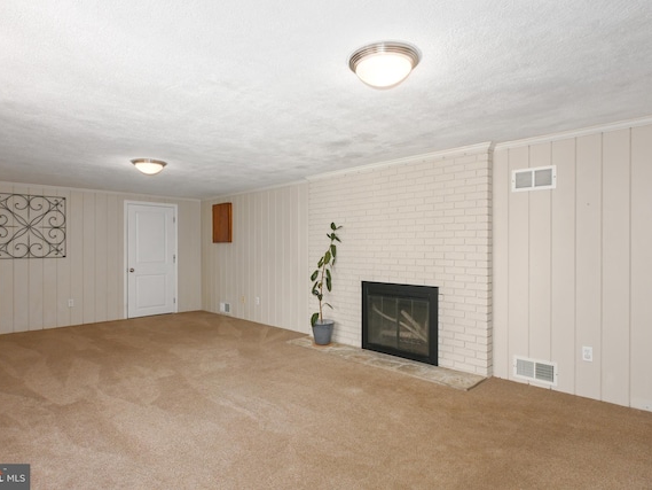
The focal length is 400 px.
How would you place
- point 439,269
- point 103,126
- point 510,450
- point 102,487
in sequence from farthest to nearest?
point 439,269, point 103,126, point 510,450, point 102,487

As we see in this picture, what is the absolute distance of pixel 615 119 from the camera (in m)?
3.15

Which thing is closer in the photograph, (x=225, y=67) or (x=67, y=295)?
(x=225, y=67)

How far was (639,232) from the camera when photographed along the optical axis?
3194 mm

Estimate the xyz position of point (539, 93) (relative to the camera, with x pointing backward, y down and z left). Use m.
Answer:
(-2.58, -0.97, -1.37)

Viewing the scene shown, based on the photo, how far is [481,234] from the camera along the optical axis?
3.95 metres

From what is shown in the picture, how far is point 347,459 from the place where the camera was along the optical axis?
2422 mm

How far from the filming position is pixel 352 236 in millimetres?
5149

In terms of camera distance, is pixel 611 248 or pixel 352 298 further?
pixel 352 298

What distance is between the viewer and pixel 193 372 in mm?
4038

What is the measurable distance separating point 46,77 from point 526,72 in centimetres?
273

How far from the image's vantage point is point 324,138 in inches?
142

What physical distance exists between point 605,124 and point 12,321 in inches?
307

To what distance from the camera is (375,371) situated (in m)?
4.12

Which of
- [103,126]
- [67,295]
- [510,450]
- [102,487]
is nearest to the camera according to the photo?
[102,487]

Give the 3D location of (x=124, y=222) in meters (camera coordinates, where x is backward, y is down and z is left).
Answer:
(-7.02, -0.41, 3.61)

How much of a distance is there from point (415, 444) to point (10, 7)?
3.09 m

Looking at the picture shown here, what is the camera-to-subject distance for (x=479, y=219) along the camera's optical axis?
397cm

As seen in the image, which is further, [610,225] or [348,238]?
[348,238]

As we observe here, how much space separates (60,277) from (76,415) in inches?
167

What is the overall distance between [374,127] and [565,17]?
5.60ft

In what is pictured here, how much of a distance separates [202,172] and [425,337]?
3448 millimetres

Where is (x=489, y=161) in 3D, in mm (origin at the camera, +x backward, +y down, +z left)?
(-3945, -825, -1614)
